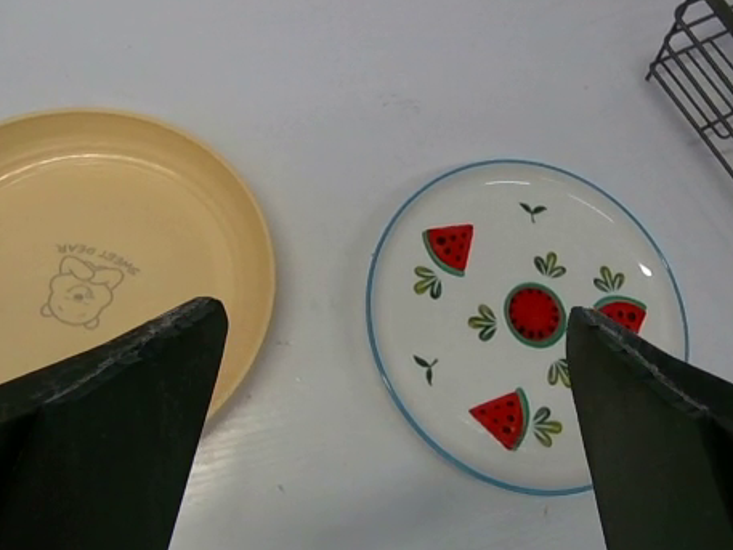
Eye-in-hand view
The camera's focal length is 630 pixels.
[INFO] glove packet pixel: Not in the image
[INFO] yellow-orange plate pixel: (63, 266)
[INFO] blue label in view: No
